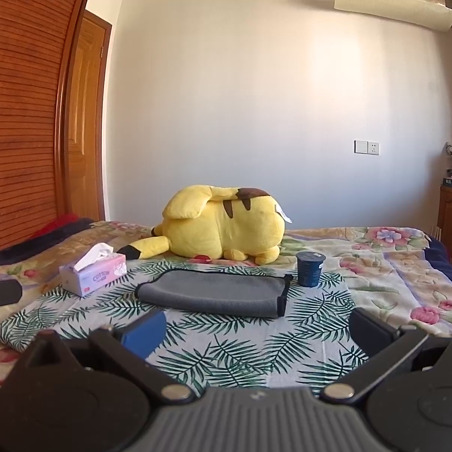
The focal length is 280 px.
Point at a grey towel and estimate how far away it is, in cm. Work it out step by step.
Location: (215, 293)
Opposite edges: (137, 289), (286, 296)
Span in the image = √((286 − 137)² + (296 − 289)²) = 149 px
Real span ≈ 29.3 cm
Distance from the camera = focal length × real span ÷ span in the image = 280 × 29.3 ÷ 149 = 55.1 cm
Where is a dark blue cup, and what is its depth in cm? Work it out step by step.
Location: (308, 261)
Opposite edges: (305, 287), (311, 251)
Span in the image = √((311 − 305)² + (287 − 251)²) = 36 px
Real span ≈ 7.9 cm
Distance from the camera = focal length × real span ÷ span in the image = 280 × 7.9 ÷ 36 = 61.4 cm
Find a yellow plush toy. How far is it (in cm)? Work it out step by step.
Location: (233, 224)
Opposite edges: (203, 255), (206, 185)
Span in the image = √((206 − 203)² + (255 − 185)²) = 70 px
Real span ≈ 21.2 cm
Distance from the camera = focal length × real span ÷ span in the image = 280 × 21.2 ÷ 70 = 84.8 cm
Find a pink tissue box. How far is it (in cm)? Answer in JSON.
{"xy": [104, 271], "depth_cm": 55.3}
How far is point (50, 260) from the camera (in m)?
0.658
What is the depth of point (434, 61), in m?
1.333
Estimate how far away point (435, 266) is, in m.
0.775
